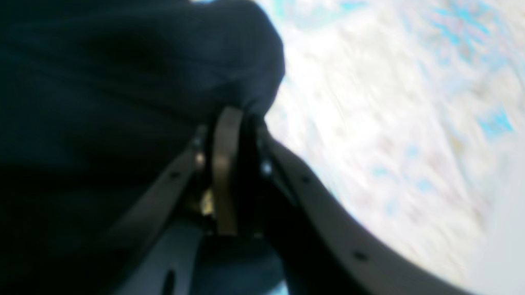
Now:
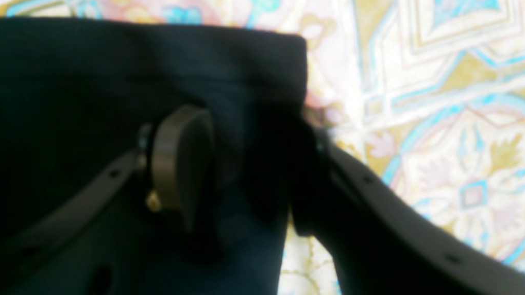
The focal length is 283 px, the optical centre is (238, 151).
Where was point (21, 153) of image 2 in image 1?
out of view
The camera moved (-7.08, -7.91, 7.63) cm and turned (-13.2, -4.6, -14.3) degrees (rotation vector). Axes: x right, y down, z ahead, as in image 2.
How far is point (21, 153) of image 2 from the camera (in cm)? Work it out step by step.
In image 1: out of view, so can't triangulate
Depth by eye ≈ 10.2 cm
